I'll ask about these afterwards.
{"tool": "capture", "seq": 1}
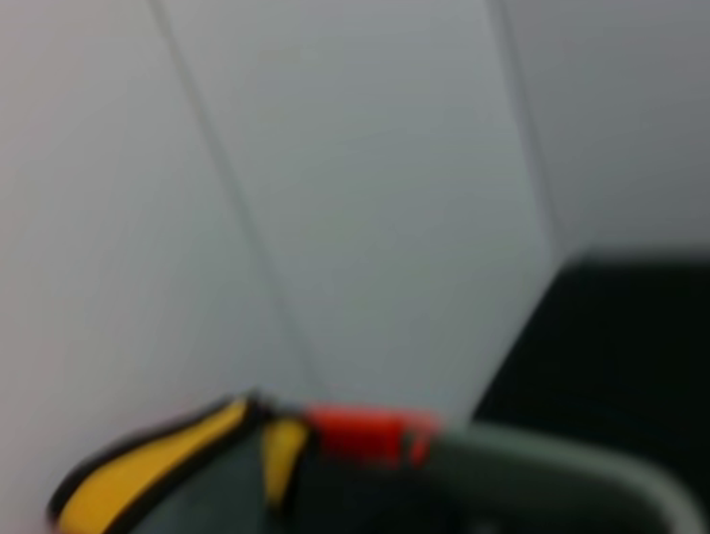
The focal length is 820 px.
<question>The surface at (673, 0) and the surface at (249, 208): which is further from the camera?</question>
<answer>The surface at (673, 0).</answer>
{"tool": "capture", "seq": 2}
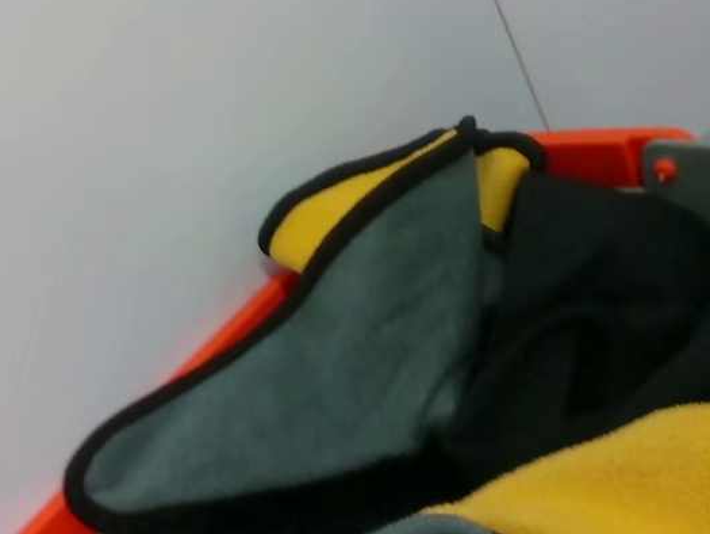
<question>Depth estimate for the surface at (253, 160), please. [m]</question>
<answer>0.406 m.</answer>
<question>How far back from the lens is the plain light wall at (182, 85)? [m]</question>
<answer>0.380 m.</answer>
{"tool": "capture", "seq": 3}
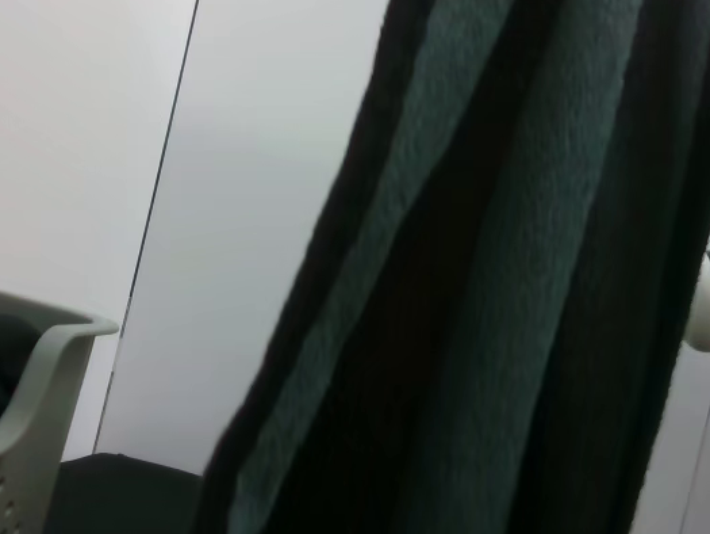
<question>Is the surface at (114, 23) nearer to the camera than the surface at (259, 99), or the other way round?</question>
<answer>The surface at (114, 23).</answer>
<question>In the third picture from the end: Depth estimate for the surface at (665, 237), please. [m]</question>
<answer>0.763 m.</answer>
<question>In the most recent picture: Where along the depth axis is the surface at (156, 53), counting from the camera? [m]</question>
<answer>0.781 m.</answer>
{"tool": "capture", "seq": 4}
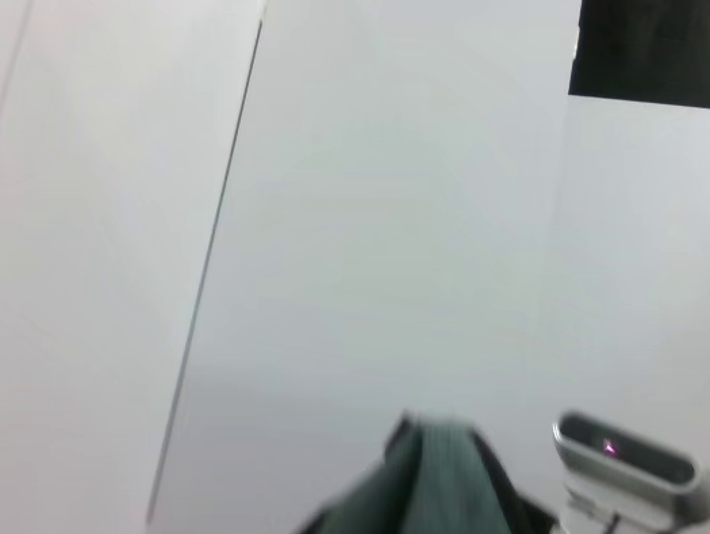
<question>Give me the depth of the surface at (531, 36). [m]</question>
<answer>0.977 m.</answer>
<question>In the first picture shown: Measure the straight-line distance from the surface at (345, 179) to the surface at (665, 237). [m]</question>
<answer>0.364 m.</answer>
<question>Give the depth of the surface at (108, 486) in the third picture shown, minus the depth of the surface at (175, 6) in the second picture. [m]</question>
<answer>0.378 m.</answer>
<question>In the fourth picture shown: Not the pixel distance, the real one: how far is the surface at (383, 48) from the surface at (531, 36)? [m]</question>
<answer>0.172 m.</answer>
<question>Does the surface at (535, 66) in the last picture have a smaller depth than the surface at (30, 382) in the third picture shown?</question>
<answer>No.</answer>
